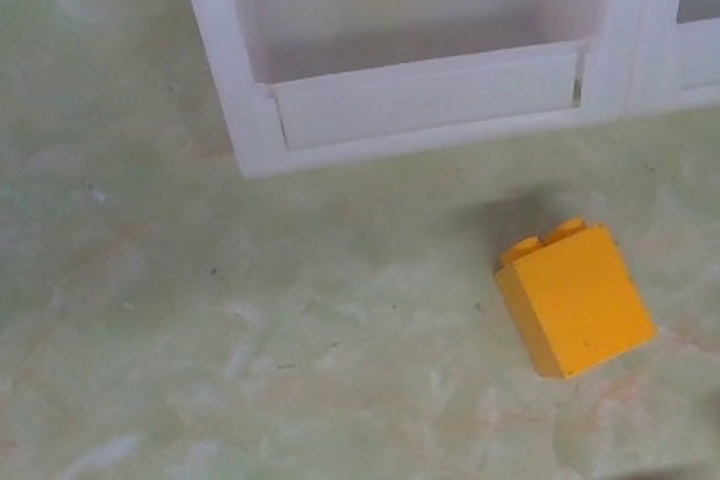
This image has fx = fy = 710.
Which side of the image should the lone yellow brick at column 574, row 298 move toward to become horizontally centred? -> left
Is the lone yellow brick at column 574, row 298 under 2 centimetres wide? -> no
